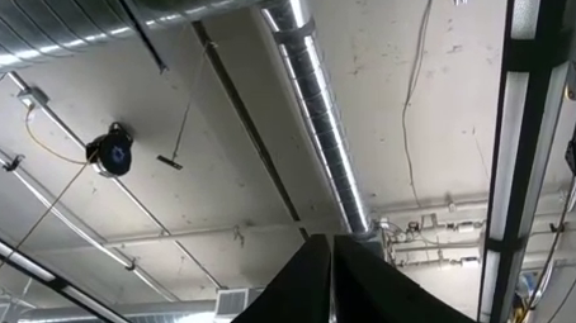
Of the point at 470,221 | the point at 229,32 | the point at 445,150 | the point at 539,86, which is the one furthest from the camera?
the point at 470,221

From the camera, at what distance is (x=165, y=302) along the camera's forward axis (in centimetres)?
398.6

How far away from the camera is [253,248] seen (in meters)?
3.353

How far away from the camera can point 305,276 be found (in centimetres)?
7.9

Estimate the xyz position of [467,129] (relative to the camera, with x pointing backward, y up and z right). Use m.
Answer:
(-2.356, 0.181, 1.035)

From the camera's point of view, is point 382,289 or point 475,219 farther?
point 475,219

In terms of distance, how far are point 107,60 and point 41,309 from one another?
131.26 inches

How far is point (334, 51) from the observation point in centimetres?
208.8

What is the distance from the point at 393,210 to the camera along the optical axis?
9.440 feet

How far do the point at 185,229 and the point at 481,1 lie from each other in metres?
2.513

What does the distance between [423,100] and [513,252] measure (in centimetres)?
97.3

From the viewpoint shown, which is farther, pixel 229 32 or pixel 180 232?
pixel 180 232

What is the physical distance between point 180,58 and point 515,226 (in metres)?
1.925

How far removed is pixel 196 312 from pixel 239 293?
0.472 meters

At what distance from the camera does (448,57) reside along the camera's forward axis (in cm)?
206.5

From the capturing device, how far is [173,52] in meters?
2.157

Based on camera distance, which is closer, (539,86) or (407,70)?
(539,86)

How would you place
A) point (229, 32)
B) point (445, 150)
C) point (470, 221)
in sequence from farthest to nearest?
point (470, 221), point (445, 150), point (229, 32)

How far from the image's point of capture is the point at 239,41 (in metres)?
2.090

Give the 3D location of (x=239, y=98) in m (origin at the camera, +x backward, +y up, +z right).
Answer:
(-2.339, 0.355, -0.274)

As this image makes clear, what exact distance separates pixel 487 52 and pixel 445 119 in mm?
427

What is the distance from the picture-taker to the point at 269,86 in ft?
7.432

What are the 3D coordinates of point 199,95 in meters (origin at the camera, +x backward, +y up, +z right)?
(-2.333, 0.368, -0.493)
